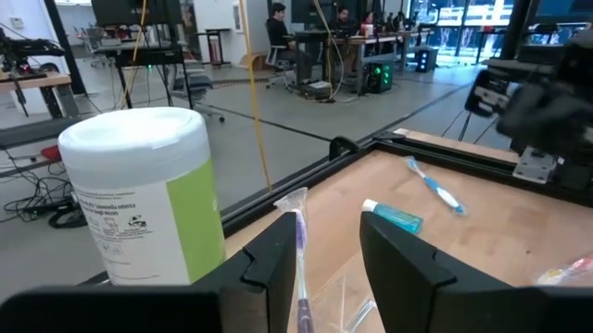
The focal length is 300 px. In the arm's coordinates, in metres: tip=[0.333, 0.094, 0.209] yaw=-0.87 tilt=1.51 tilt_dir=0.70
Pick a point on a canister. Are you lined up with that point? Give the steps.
Canister: at (139, 193)
Going straight down, the gripper lands: below the picture
Gap right in the picture ≈ -0.121 m
Gap up in the picture ≈ 0.092 m
Picture right, in the arm's axes = (cos(yaw), sin(yaw)) = (cos(-0.87), sin(-0.87)) = (0.645, -0.764)
Picture up, in the arm's axes = (-sin(yaw), cos(yaw)) = (0.764, 0.645)
Move = gap right · picture right + gap up · picture up = -0.121 · (0.645, -0.764) + 0.092 · (0.764, 0.645) = (-0.008, 0.152) m
Target = tip + move = (0.333, 0.094) + (-0.008, 0.152) = (0.325, 0.246) m
Length of the move = √((-0.008)² + 0.152²) = 0.152 m
Lined up (within 0.02 m)? 0.152 ≥ 0.02, so no
